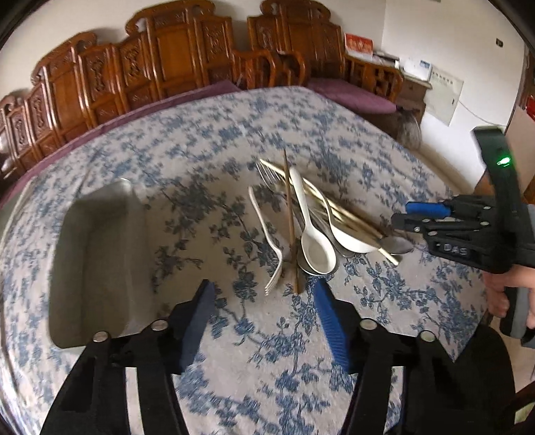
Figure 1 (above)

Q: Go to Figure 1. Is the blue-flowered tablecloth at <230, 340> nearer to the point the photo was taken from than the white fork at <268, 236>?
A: yep
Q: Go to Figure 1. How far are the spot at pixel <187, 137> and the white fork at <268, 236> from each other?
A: 30.2 cm
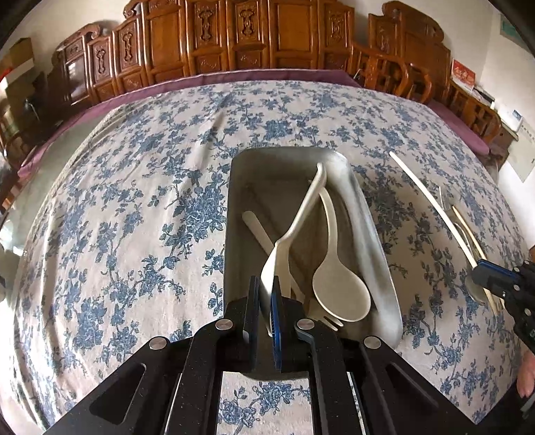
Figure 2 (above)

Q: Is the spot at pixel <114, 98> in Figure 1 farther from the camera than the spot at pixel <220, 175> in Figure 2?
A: yep
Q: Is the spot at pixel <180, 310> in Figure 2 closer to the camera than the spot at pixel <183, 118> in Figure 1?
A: yep
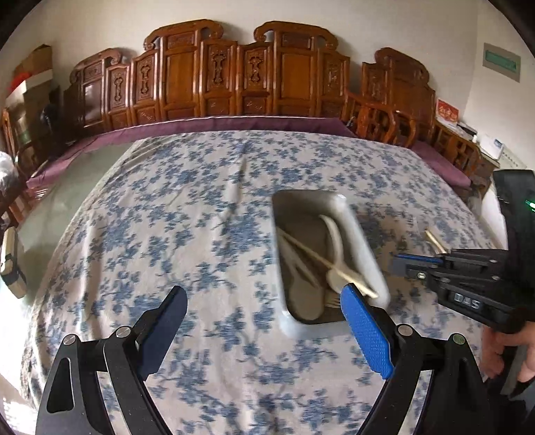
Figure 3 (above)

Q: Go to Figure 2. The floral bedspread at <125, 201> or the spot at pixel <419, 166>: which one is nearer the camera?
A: the floral bedspread at <125, 201>
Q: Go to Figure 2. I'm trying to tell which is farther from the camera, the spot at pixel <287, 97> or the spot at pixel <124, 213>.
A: the spot at pixel <287, 97>
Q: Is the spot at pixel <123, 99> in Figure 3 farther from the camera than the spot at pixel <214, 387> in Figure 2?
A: yep
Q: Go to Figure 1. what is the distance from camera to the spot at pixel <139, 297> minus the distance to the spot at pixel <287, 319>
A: -3.0 cm
